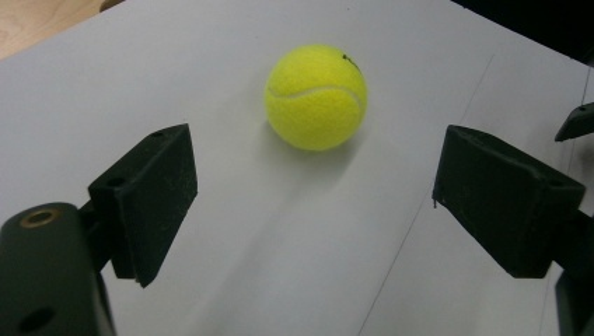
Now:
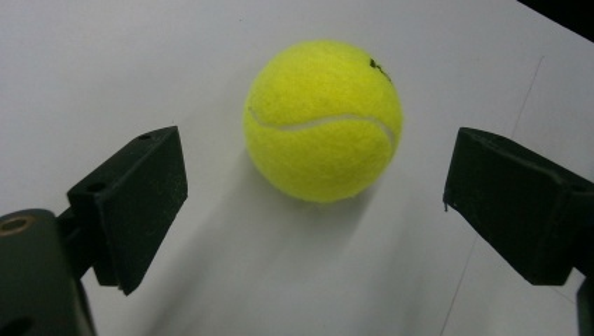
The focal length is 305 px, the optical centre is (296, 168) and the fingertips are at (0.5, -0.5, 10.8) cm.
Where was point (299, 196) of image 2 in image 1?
[301, 146]
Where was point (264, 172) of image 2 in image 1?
[277, 130]
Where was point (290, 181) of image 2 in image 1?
[295, 132]
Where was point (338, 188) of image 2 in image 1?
[326, 134]
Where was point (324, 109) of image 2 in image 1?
[314, 83]
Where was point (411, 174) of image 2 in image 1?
[384, 139]
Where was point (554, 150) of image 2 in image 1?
[498, 124]
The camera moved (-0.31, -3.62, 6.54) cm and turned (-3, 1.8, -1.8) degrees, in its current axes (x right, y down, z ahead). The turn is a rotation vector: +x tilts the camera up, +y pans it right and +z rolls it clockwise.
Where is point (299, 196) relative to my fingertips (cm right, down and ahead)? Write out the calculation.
In image 1: (301, 146)
Lens distortion: small
Without the rotation = (301, 146) rotated by (3, -1.8, 1.8) degrees = (292, 130)
Disparity in y = 130 - 196 = -66 px
Pixels from centre = 130 - 168 = -38 px
Depth = (focal length * move down - pixels from centre * move ahead) / disparity = (305 * (-3.62) - (-38) * 6.54) / (-66) = (-1104.1 - (-248.52)) / (-66) = -855.58 / (-66) = 13.0 cm
Right of the camera = (x - centre x) * depth / focal length = (299 - 296) * 13.0 / 305 = 0.1 cm
Down from the camera = (y - centre y) * depth / focal length = (196 - 168) * 13.0 / 305 = 1.2 cm
Offset = (right, down, depth) - fingertips = (0.1, 1.2, 13.0) - (0.5, -0.5, 10.8) = (-0.4, 1.7, 2.2) cm
Between the fingers? no
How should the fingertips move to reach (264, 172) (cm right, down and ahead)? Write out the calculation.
In image 1: (277, 130)
Lens distortion: small
Without the rotation = (277, 130) rotated by (3, -1.8, 1.8) degrees = (269, 113)
Disparity in y = 113 - 172 = -59 px
Pixels from centre = 113 - 168 = -55 px
Depth = (focal length * move down - pixels from centre * move ahead) / disparity = (305 * (-3.62) - (-55) * 6.54) / (-59) = (-1104.1 - (-359.7)) / (-59) = -744.4 / (-59) = 12.6 cm
Right of the camera = (x - centre x) * depth / focal length = (264 - 296) * 12.6 / 305 = -1.3 cm
Down from the camera = (y - centre y) * depth / focal length = (172 - 168) * 12.6 / 305 = 0.2 cm
Offset = (right, down, depth) - fingertips = (-1.3, 0.2, 12.6) - (0.5, -0.5, 10.8) = (-1.8, 0.7, 1.8) cm
Between the fingers? maybe
